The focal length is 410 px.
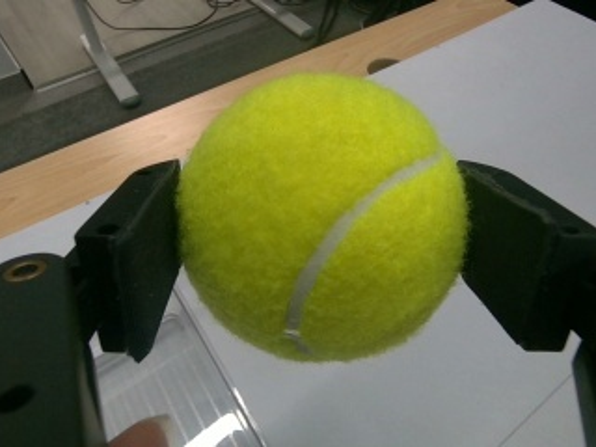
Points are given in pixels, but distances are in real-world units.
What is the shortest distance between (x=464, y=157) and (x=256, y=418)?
10.60 inches

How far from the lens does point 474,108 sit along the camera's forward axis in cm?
39.4

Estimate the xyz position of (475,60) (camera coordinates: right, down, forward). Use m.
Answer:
(0.195, -0.179, 0.445)

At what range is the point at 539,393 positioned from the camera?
23.8 centimetres

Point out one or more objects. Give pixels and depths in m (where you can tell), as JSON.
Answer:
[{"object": "yellow tennis ball", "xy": [323, 216], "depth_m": 0.064}, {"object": "clear plastic tray", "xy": [176, 386]}]

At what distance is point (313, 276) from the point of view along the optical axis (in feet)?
0.22

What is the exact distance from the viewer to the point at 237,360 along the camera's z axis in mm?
244

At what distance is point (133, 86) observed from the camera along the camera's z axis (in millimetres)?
1545

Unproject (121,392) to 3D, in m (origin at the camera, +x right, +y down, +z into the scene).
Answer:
(-0.102, 0.097, 0.230)

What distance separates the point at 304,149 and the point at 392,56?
0.48m

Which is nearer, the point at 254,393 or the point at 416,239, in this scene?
the point at 416,239

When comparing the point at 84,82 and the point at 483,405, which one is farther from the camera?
the point at 84,82

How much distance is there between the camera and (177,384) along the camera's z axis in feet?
0.77

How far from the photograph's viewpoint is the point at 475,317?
26.6 cm

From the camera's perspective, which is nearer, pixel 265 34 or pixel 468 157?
pixel 468 157

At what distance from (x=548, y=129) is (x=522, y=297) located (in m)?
0.37

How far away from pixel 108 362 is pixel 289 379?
10.9 centimetres

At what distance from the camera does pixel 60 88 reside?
5.026 ft
